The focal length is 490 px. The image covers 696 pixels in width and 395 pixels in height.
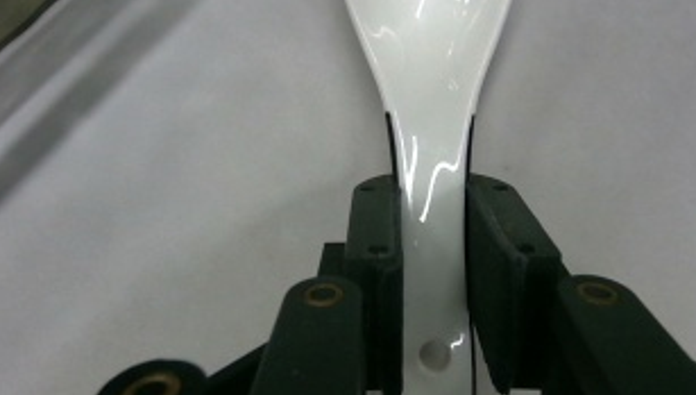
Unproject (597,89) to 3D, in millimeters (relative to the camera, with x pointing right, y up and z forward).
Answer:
(66, 28, 124)

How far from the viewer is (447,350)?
0.088 m

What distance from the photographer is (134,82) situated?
115 millimetres

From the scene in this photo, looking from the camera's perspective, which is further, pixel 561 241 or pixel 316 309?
pixel 561 241

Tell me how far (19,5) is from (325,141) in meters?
0.070

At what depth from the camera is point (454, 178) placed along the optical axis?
0.093m

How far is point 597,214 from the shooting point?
0.117 metres

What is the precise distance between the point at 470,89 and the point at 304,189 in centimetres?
4.3

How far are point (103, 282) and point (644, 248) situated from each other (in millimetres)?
125

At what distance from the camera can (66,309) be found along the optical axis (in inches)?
4.14

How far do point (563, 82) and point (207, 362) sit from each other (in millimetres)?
108

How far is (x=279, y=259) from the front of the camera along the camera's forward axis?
110 millimetres

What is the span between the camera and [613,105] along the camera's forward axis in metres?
0.123

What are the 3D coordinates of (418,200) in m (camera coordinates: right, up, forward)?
(0.013, -0.001, 0.092)

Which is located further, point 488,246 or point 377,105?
point 377,105

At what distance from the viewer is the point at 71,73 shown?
114 mm
